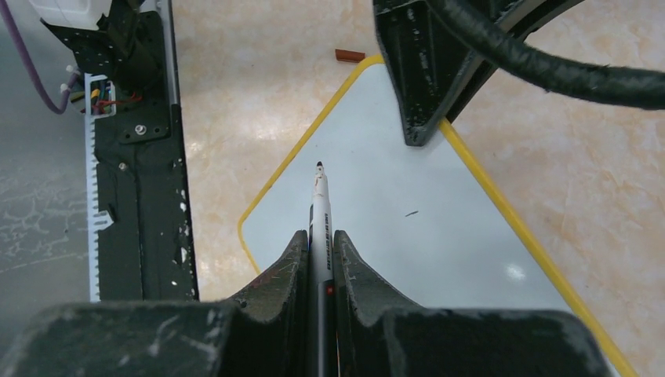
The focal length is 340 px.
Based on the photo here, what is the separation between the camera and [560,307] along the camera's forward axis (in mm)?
181

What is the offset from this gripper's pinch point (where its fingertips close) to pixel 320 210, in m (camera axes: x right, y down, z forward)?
(-0.002, -0.012, 0.003)

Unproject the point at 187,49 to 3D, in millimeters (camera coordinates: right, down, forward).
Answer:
(-210, -205, 486)

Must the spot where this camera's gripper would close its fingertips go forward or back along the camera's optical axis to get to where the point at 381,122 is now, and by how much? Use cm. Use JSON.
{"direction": "forward", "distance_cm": 7.3}

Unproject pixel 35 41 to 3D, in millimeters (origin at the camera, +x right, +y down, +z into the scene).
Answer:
(-436, -219, 492)

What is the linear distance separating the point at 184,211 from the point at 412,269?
0.316 m

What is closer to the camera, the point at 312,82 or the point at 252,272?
the point at 252,272

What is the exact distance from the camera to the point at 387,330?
1.29 inches

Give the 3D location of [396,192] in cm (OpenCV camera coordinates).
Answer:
(4.3, 0.1, 23.0)

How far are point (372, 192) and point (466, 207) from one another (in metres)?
0.066

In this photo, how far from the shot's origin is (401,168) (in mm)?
222

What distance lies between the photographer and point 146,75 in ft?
1.453

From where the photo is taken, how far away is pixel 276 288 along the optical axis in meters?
0.083

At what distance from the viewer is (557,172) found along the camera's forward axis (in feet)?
1.395

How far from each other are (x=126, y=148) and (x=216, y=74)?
6.18 inches

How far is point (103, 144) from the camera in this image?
0.451 m

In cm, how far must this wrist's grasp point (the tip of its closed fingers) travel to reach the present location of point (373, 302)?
7.6

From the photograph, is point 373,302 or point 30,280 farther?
point 30,280

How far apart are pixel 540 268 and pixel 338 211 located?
14.3 centimetres

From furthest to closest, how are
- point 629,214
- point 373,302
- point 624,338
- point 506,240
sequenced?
point 629,214
point 624,338
point 506,240
point 373,302

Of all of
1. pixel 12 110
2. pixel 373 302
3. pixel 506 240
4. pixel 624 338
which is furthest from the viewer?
pixel 12 110

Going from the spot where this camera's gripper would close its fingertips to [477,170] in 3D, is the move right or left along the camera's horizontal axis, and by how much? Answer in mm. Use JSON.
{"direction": "right", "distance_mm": 86}

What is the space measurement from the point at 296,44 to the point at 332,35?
0.177 feet

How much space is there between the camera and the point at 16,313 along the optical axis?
410 millimetres

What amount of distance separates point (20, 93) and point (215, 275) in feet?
1.269

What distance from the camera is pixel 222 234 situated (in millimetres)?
427

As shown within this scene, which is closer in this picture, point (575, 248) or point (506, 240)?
point (506, 240)
